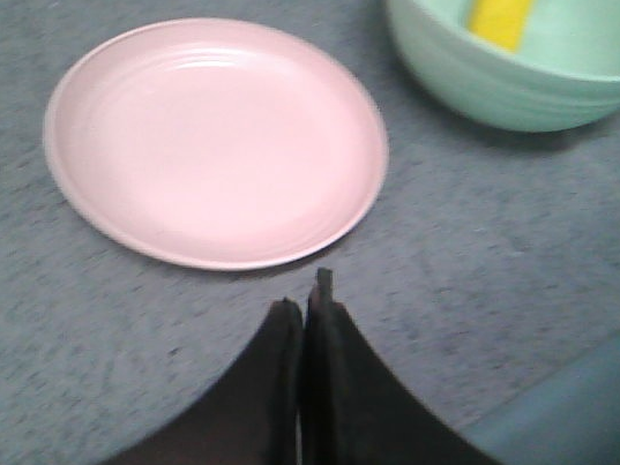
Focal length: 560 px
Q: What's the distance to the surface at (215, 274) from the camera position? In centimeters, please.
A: 31.5 centimeters.
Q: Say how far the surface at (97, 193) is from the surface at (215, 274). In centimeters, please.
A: 8.1 centimeters.
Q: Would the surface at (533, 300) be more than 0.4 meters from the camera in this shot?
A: No.
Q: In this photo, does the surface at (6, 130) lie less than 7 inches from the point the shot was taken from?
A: No.
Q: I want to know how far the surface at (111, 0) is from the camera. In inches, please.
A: 16.8 inches.
